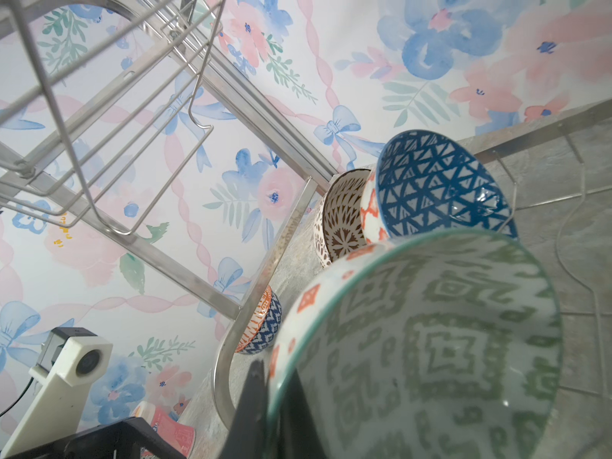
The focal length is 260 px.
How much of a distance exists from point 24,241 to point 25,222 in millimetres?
33

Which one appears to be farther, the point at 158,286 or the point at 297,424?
the point at 158,286

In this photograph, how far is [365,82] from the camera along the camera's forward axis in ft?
1.392

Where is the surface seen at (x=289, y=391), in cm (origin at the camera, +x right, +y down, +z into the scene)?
(-0.5, 4.3, 7.3)

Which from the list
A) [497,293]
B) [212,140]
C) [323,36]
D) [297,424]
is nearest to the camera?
[297,424]

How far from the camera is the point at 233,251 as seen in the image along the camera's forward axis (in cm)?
61.5

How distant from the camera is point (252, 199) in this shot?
63.3 cm

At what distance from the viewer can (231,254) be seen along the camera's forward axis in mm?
612

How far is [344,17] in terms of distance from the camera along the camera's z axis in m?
0.359

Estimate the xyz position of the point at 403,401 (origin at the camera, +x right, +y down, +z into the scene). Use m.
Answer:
(0.046, 0.079, 0.134)

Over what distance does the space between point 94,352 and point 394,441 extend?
23.3 centimetres

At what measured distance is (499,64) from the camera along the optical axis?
311mm

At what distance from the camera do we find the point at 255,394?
0.073m

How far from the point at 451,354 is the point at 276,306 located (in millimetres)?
299

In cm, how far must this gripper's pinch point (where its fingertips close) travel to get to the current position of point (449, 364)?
9.4

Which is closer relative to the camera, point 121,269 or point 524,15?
point 524,15

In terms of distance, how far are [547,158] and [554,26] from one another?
109 millimetres

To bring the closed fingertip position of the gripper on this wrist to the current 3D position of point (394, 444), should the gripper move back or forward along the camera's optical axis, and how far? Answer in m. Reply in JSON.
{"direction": "forward", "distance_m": 0.034}

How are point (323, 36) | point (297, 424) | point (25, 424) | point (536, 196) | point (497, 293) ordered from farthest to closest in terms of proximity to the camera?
1. point (323, 36)
2. point (536, 196)
3. point (25, 424)
4. point (497, 293)
5. point (297, 424)

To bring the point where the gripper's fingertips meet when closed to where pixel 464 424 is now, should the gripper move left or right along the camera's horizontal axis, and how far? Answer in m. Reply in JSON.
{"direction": "right", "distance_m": 0.086}

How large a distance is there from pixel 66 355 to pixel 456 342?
0.273 meters

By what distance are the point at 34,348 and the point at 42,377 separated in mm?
427

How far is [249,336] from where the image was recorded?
0.390 m

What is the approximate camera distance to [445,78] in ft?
1.161

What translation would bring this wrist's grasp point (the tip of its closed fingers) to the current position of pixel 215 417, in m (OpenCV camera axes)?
(-0.142, 0.252, 0.329)

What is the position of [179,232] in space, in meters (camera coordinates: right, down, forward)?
(-0.290, 0.006, 0.553)

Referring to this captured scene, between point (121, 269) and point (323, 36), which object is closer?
point (323, 36)
